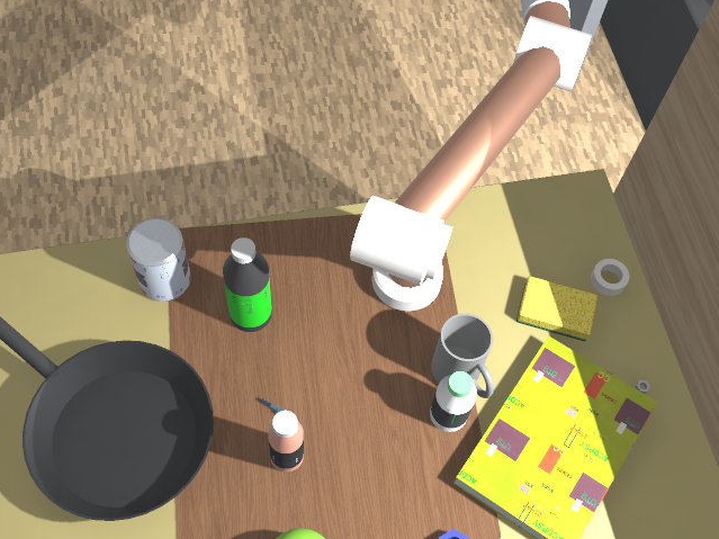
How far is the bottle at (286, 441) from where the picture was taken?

That's 1.12 metres.

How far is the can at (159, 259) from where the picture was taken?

That's 1.23 metres.

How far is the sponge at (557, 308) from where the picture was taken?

That's 1.32 metres.

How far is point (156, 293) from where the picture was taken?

That's 1.30 metres.

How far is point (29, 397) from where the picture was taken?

That's 1.24 metres.

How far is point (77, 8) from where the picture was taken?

That's 2.41 metres.

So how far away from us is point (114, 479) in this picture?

Its depth is about 1.19 metres.

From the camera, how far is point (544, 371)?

About 1.27 metres.

